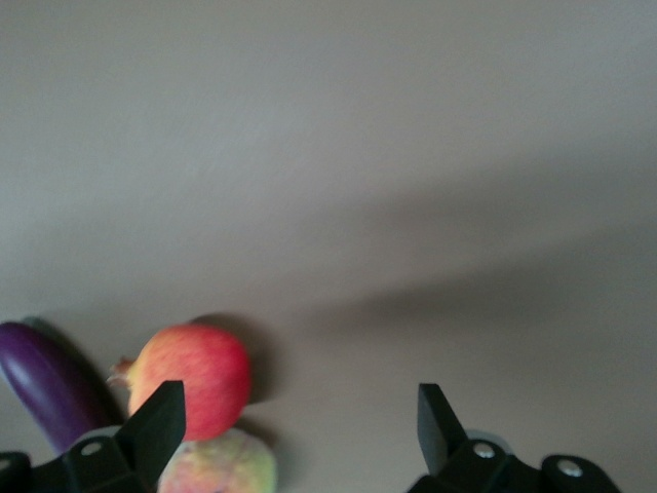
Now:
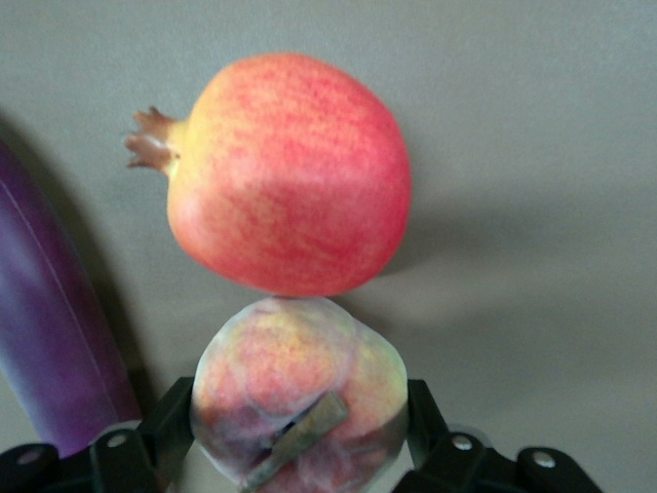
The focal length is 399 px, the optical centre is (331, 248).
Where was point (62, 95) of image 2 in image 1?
[81, 314]
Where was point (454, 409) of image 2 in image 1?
[315, 476]
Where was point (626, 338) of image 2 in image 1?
[407, 435]
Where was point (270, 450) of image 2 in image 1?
out of view
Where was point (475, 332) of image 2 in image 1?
[319, 433]
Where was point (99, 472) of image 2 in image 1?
on the gripper
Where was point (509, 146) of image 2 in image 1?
[322, 334]
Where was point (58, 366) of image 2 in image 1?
hidden
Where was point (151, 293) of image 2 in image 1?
hidden
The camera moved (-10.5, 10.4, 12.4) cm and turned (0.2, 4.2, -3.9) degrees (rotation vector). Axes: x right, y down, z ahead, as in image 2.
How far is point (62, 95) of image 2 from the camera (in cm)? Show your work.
In image 1: (81, 314)
Lens distortion: small
Without the rotation = (81, 314) rotated by (-0.2, -4.2, 3.9) degrees = (34, 300)
Disparity in y = 300 − 95 = 205 px
Pixels from centre = 300 − 248 = 52 px
Depth = (focal length × move down − pixels from centre × move ahead) / disparity = (399 × 10.4 − 52 × 12.4) / 205 = (4149.6 − 644.8) / 205 = 3504.8 / 205 = 17.1 cm
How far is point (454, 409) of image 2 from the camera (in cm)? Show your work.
In image 1: (315, 476)
Lens distortion: small
Without the rotation = (315, 476) rotated by (-0.2, -4.2, 3.9) degrees = (270, 477)
Disparity in x = 270 − 454 = -184 px
Pixels from centre = 270 − 331 = -61 px
Depth = (focal length × move right − pixels from centre × move ahead) / disparity = (399 × (-10.5) − (-61) × 12.4) / (-184) = (-4189.5 − (-756.4)) / (-184) = -3433.1 / (-184) = 18.7 cm
